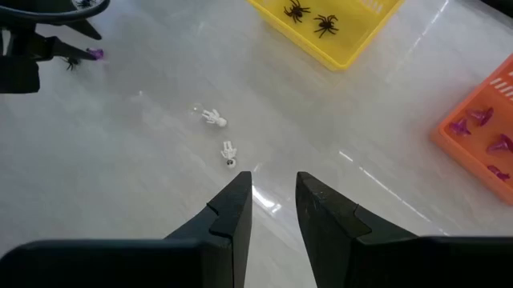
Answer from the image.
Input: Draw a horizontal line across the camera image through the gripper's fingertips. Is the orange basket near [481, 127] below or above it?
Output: above
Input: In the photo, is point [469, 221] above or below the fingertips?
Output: below
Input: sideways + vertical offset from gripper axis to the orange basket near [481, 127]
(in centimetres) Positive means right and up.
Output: 25.7, -3.4
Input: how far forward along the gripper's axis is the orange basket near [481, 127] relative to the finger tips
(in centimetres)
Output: 19.6
